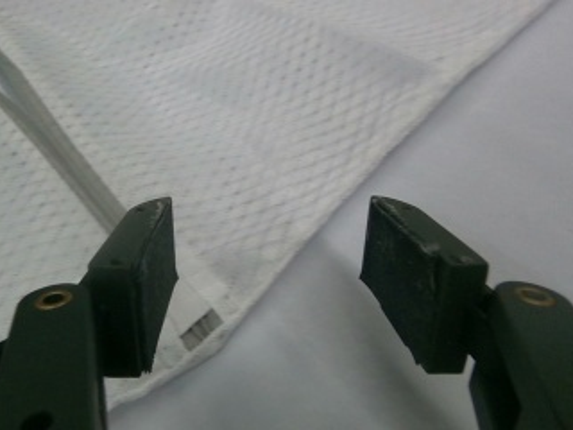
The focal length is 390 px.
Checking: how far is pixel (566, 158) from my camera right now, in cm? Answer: 14.1 centimetres
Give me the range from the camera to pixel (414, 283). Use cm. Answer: 8.1 centimetres
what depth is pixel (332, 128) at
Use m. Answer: 0.161 metres
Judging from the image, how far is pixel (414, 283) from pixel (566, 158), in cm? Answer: 9.7 centimetres
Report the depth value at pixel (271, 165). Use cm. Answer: 15.7 centimetres
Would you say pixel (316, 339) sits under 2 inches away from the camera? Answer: Nope
